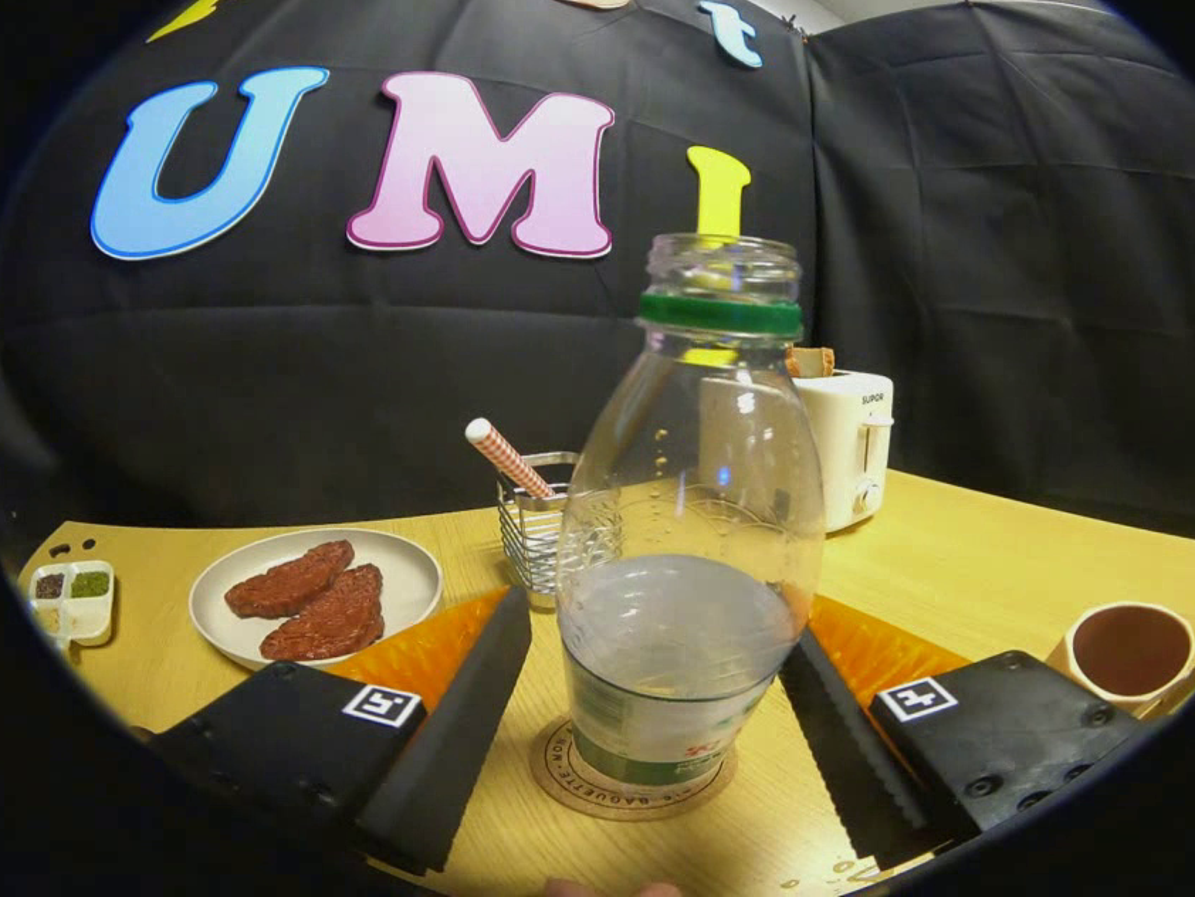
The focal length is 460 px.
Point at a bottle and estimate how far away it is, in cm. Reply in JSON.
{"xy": [693, 508], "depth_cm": 8.3}
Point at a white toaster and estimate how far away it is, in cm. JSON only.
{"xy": [850, 395], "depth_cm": 37.3}
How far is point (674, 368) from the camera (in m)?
0.086
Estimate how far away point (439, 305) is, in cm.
45.2
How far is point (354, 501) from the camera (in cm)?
41.4
